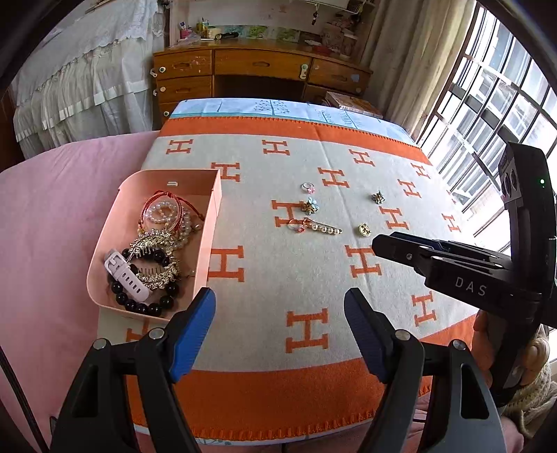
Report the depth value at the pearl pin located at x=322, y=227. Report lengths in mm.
275
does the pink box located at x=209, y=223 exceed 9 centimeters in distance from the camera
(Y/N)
Y
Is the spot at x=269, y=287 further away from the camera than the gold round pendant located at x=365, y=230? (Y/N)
N
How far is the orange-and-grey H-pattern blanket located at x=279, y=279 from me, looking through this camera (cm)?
23.4
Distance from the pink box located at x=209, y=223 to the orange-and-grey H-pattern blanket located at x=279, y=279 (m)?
0.097
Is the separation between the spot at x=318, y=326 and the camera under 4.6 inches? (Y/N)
N
